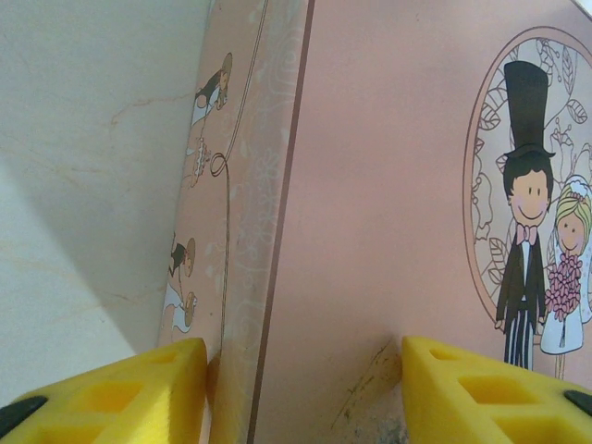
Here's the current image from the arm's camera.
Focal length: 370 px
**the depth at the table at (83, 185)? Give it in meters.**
About 0.127 m.

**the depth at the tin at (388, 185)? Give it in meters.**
About 0.092 m.

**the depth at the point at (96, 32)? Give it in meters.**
About 0.128 m.

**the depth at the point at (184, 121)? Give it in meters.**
About 0.145 m.

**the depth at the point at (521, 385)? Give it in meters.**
About 0.067 m.

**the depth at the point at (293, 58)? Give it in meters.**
About 0.078 m.

